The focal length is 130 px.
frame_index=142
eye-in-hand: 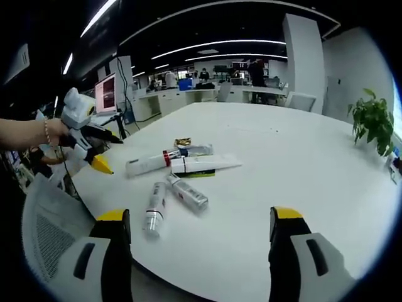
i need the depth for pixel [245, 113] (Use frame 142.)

0.77 m

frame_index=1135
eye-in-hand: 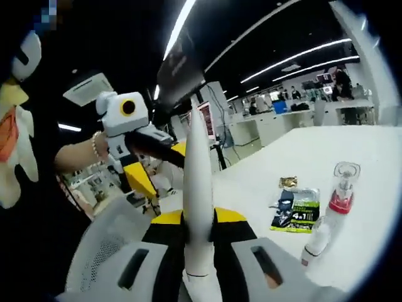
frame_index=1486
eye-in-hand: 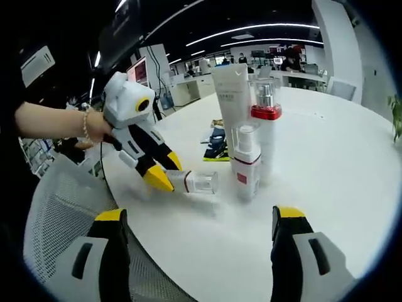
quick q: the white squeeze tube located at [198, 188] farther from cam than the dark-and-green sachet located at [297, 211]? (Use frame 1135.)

no

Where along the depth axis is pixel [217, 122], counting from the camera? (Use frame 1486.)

0.46 m

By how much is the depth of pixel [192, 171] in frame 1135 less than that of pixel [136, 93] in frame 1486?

0.07 m

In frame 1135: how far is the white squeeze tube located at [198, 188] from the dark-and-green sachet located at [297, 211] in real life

0.30 m

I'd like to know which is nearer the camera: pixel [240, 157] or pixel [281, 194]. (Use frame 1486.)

pixel [240, 157]

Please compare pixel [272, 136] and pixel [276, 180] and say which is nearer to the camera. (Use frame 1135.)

pixel [276, 180]

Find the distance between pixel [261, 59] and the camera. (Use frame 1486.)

3.85 m

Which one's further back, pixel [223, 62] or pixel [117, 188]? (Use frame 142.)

pixel [223, 62]

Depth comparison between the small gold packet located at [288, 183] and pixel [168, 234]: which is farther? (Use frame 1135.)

the small gold packet located at [288, 183]

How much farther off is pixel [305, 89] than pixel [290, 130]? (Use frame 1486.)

0.36 m

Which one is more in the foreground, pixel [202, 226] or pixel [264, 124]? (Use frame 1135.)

pixel [202, 226]

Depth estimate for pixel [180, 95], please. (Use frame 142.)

2.65 m

